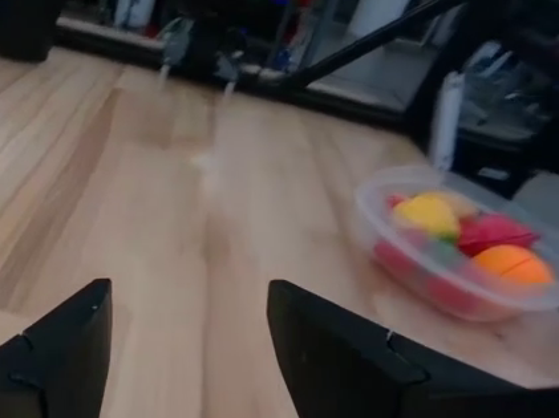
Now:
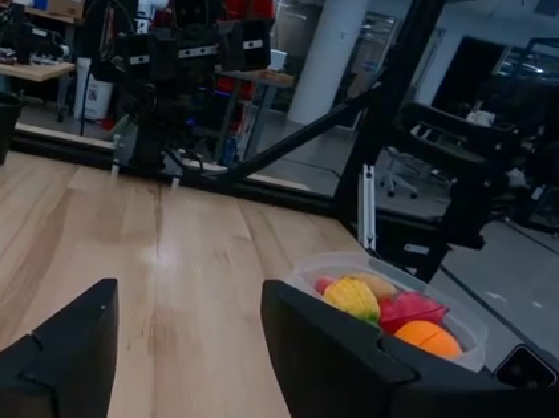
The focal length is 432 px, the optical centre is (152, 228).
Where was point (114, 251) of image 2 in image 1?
[165, 155]
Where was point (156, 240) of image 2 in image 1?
[209, 147]
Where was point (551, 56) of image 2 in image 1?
out of view
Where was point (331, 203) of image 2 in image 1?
[402, 117]
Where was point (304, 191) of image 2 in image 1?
[370, 104]
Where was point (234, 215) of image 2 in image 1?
[294, 125]
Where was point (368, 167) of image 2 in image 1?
[455, 76]
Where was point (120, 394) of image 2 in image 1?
[172, 299]
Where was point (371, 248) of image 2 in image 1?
[445, 168]
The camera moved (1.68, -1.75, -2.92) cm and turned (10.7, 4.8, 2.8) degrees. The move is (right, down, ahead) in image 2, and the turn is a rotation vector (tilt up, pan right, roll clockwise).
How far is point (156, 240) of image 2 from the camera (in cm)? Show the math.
Same point in image 1: (209, 147)
Lens distortion: small
With the camera's turn undone = (209, 147) rotated by (-10.7, -4.8, -2.8) degrees = (170, 227)
Parallax in x = 170 - 156 = 14 px
Pixels from centre = 170 - 152 = 18 px
Depth = (focal length * move right - pixels from centre * move ahead) / parallax = (432 * 1.68 - 18 * (-2.92)) / 14 = (725.76 - (-52.56)) / 14 = 778.32 / 14 = 55.6 cm
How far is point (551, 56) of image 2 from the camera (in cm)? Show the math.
Same point in image 1: out of view, so can't triangulate
Estimated depth ≈ 415.1 cm
